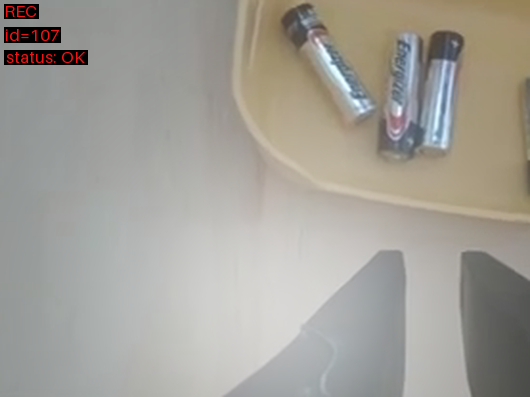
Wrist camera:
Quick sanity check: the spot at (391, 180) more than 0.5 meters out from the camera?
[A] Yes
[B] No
B

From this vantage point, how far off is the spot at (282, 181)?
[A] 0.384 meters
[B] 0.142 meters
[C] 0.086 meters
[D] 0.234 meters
D

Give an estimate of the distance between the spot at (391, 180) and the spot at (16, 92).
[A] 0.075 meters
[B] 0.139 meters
B

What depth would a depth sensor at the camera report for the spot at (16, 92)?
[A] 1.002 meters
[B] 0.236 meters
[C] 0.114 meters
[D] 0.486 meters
B

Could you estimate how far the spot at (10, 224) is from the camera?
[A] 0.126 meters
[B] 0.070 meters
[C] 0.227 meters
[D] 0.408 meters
C

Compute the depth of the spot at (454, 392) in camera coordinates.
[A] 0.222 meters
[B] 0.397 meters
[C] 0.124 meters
A

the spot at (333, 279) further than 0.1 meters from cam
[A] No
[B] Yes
B

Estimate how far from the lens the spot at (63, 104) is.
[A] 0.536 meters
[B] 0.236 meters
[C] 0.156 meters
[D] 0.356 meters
B

